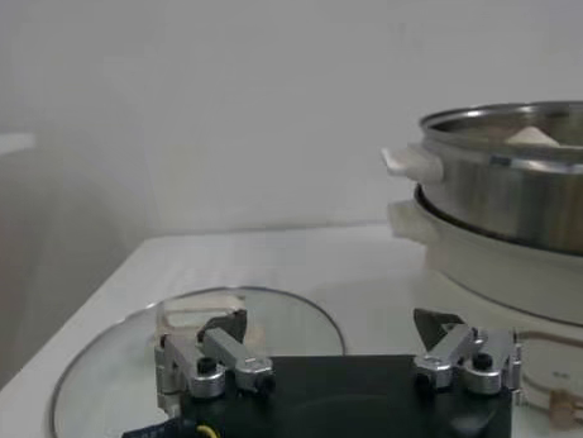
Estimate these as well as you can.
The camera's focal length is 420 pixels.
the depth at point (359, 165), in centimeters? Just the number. 71.7
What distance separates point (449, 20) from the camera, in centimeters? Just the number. 63.1
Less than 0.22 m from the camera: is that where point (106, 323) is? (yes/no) No.
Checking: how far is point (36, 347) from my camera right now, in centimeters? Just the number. 87.6
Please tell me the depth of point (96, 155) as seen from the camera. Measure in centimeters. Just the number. 73.1
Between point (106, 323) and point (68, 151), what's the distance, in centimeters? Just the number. 36.2
